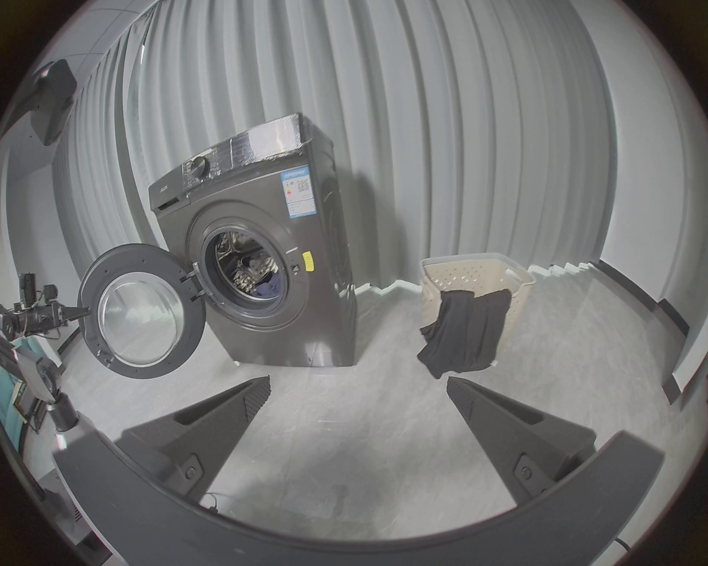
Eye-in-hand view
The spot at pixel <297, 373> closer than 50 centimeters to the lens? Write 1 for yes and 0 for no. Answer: 0
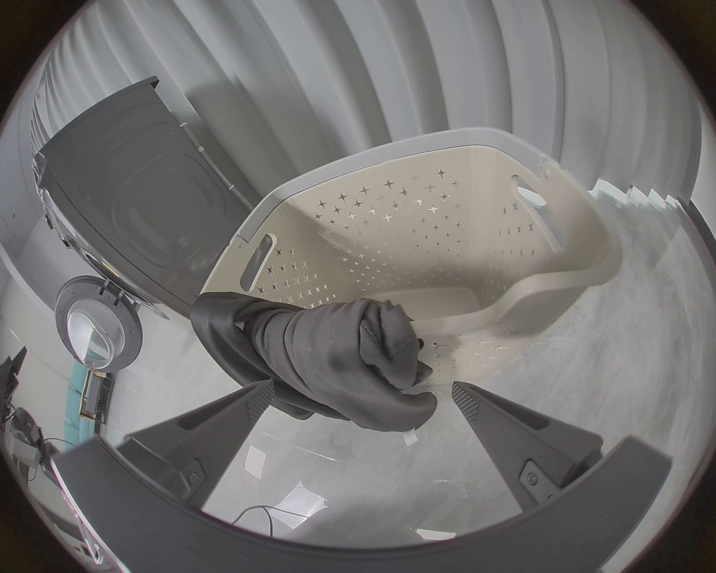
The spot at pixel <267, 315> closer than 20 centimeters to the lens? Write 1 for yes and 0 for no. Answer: 1
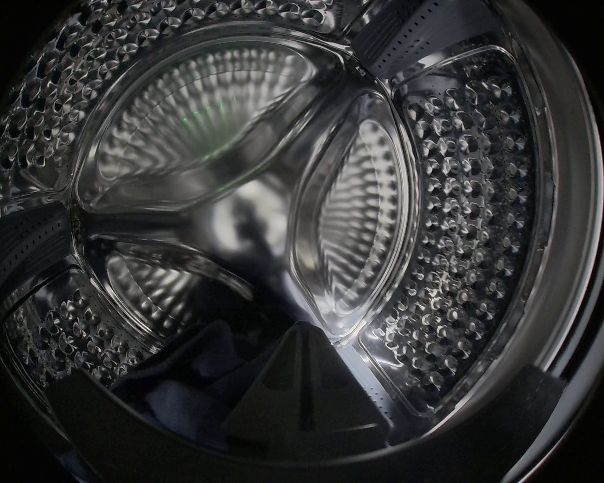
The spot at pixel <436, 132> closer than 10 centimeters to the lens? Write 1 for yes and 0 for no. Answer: 0
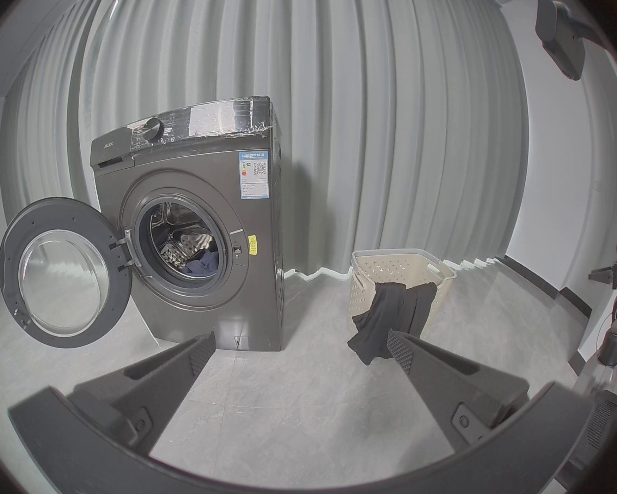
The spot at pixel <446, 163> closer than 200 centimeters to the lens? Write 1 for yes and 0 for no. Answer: 1
